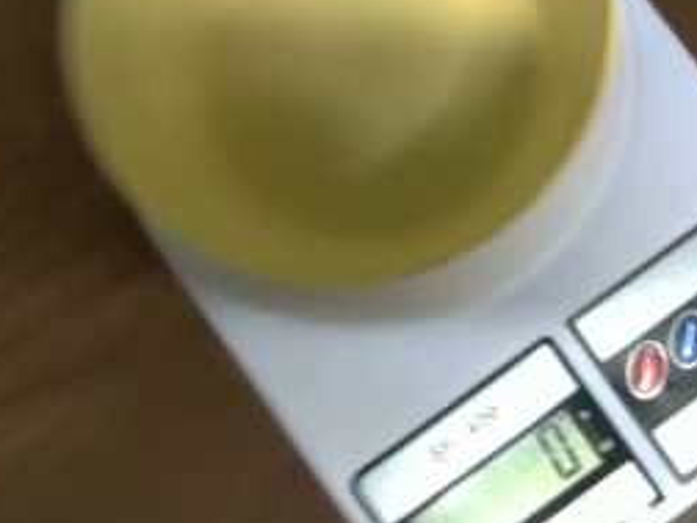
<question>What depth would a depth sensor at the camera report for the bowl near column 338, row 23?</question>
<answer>23.7 cm.</answer>
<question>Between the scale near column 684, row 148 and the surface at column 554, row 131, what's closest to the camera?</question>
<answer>The surface at column 554, row 131.</answer>
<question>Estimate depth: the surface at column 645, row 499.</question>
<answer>23.6 cm.</answer>
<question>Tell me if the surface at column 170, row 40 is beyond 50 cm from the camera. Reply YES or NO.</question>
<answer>NO.</answer>
